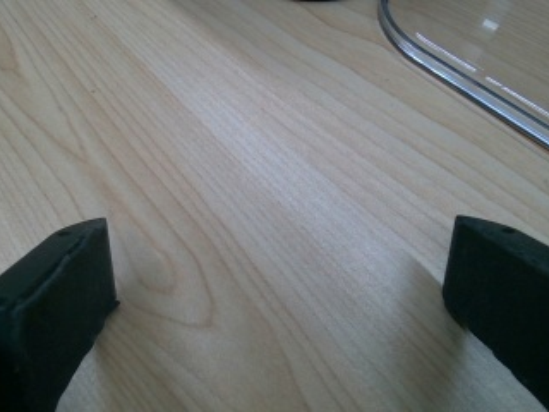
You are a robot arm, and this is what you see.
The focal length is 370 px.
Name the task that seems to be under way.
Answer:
Unclear; the open gripper isn't holding anything.
Tell me the distance between the point at (405,220) and the point at (266,127). (in cm) Tell me briefly.
Answer:
5.2cm
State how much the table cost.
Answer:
Can't tell from the photo.
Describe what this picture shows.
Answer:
Two black gripper fingers are held open over a pale wood-grain surface, with part of a clear, shiny-edged object at the top right and a bit of something dark at the top edge.
camera to the pale wooden table at (225,155) distance pls
(in cm) Answer in a sentence.
Answer:
It's roughly 11.8cm from the lens.
